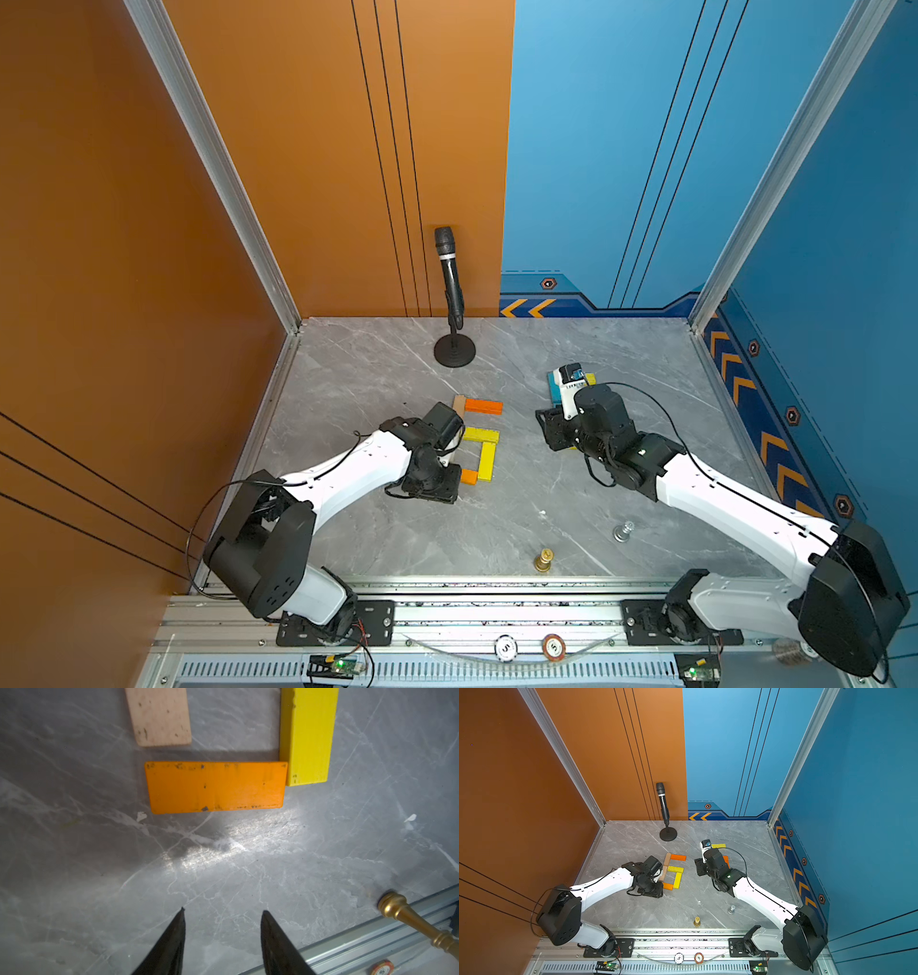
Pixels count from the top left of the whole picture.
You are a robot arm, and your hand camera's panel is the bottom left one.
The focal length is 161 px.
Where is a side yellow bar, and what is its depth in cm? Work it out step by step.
Pixel: (307, 735)
Endpoints: (279, 736), (332, 738)
Apparent span = sqrt((332 - 279)^2 + (738 - 736)^2) = 53 px
True span ≈ 3.3 cm
Depth = focal length * true span / apparent span = 161 * 3.3 / 53 = 10.0 cm
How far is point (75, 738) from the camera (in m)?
0.089
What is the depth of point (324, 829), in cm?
14.1
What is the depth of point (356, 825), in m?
0.147
